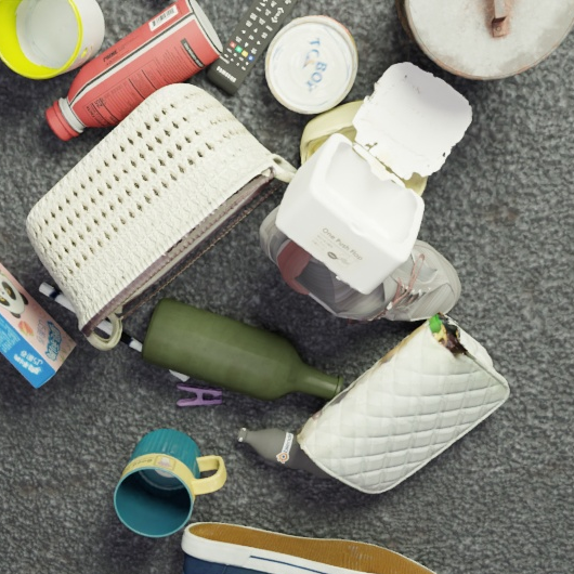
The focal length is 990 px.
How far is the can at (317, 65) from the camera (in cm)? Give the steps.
Endpoints: (310, 15), (310, 115)
Physical size ~ 9.3 cm
Size in pixels = 115 - 15 = 100 px
Depth = focal length * physical size / size in pixels = 990 * 9.3 / 100 = 92.1 cm
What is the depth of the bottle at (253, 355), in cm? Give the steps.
Endpoints: (148, 326), (340, 390)
Physical size ~ 20.9 cm
Size in pixels = sqrt((340 - 148)**2 + (390 - 326)**2) = 202 px
Depth = focal length * physical size / size in pixels = 990 * 20.9 / 202 = 102.4 cm
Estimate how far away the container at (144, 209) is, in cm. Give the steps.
Endpoints: (53, 281), (240, 122)
Physical size ~ 23.0 cm
Size in pixels = sqrt((240 - 53)**2 + (281 - 122)**2) = 245 px
Depth = focal length * physical size / size in pixels = 990 * 23.0 / 245 = 92.9 cm
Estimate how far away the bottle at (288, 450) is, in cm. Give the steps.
Endpoints: (238, 432), (329, 476)
Physical size ~ 11.0 cm
Size in pixels = sqrt((329 - 238)**2 + (476 - 432)**2) = 101 px
Depth = focal length * physical size / size in pixels = 990 * 11.0 / 101 = 107.8 cm
